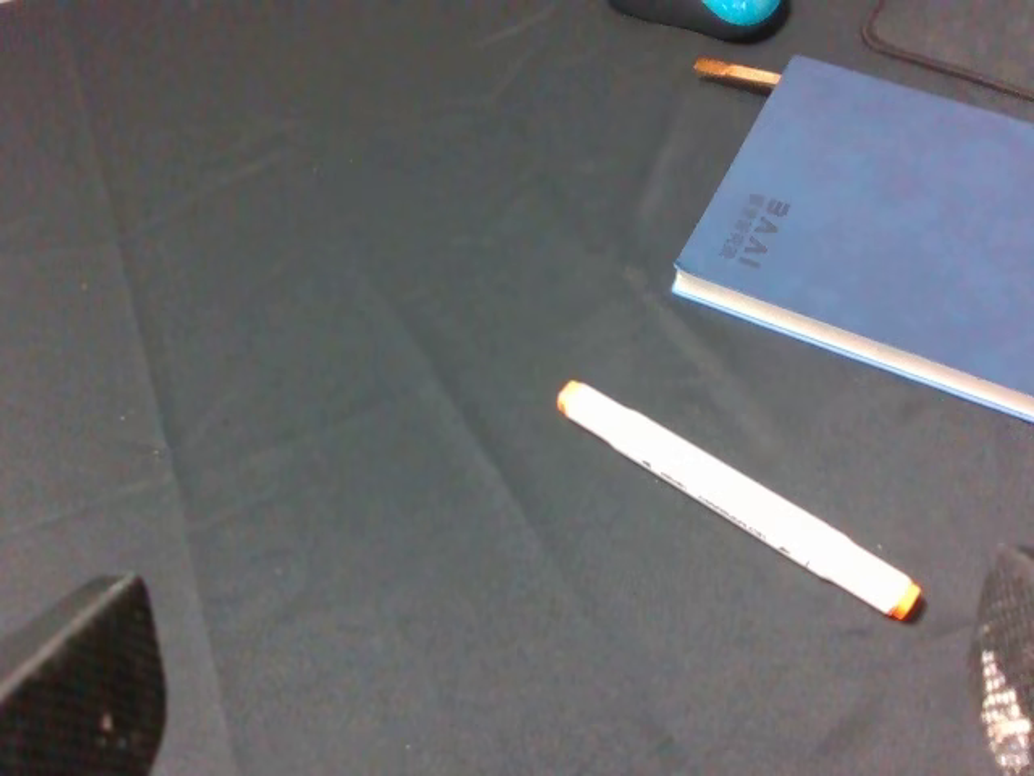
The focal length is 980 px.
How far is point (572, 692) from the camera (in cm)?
34.8
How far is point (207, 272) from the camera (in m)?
0.47
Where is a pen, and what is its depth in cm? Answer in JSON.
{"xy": [735, 503], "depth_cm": 38.0}
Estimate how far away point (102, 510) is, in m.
0.40
